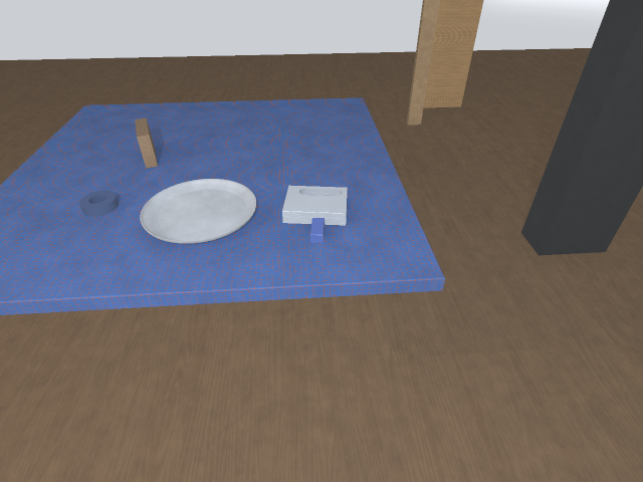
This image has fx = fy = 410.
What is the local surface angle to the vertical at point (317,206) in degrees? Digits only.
90
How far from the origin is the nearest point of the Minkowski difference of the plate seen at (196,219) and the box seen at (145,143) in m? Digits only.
0.136
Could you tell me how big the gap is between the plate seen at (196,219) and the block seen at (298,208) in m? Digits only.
0.055
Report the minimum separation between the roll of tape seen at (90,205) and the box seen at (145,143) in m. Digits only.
0.132
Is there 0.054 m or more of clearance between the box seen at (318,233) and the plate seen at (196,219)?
Yes
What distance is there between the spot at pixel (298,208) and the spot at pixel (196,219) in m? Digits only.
0.197
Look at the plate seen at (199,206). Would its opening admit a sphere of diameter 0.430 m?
No
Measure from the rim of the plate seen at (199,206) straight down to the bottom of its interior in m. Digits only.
0.014
